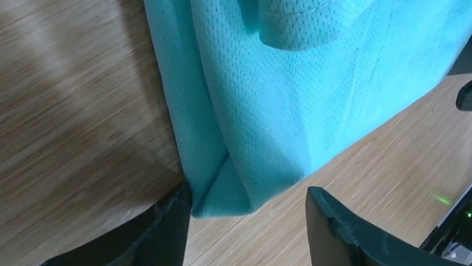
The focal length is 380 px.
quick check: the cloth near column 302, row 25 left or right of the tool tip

Confirmed: right.

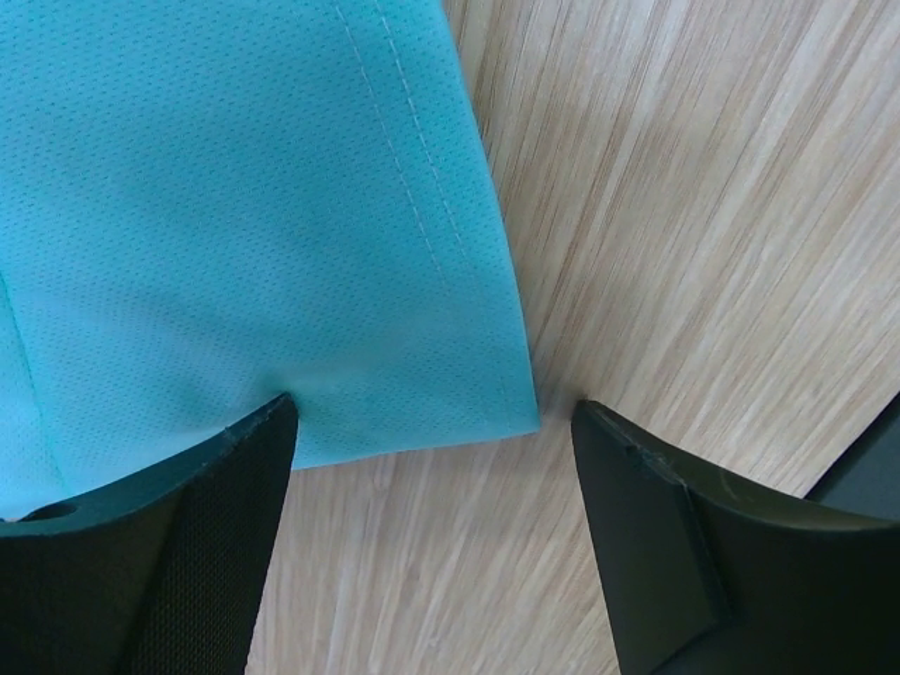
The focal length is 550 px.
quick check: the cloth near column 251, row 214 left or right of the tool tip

Confirmed: left.

